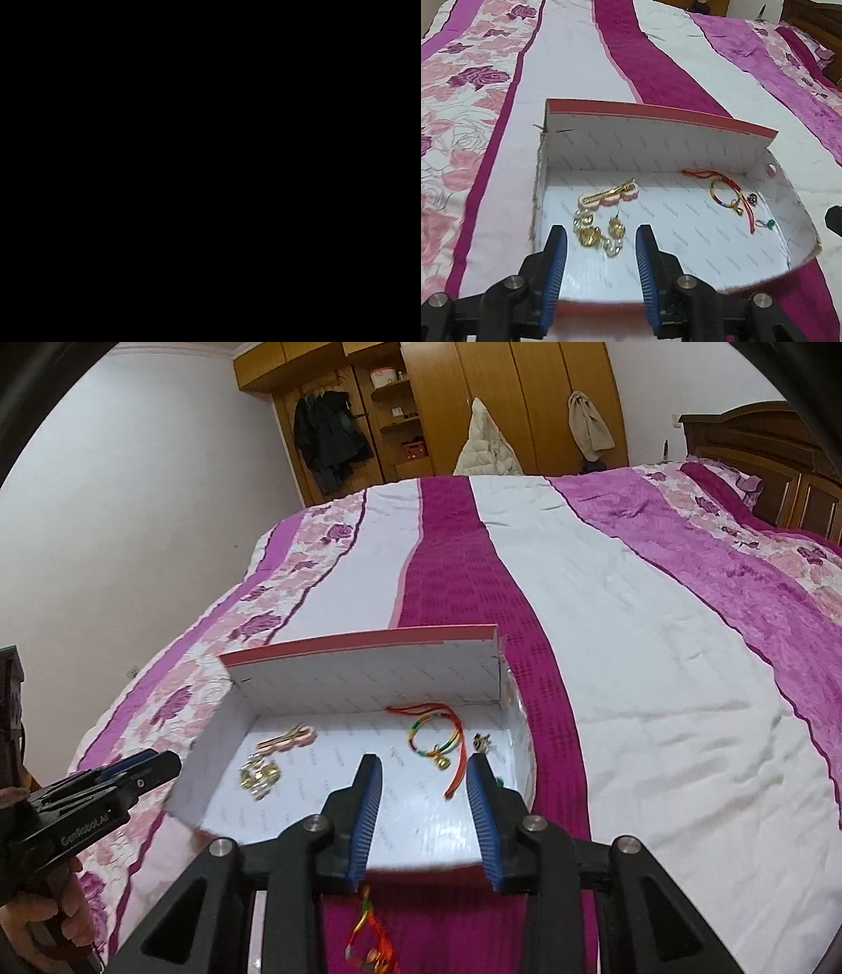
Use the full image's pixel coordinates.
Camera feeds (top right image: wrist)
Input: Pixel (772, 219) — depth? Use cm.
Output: 27.5 centimeters
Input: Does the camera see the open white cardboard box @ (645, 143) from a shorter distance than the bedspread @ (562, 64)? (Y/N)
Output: Y
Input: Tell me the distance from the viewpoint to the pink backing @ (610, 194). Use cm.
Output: 25.0 centimeters
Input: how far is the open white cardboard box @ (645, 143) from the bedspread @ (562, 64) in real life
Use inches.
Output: 12.7 inches
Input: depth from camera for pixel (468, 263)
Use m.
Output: 0.170 meters
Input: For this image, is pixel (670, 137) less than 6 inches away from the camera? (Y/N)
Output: N
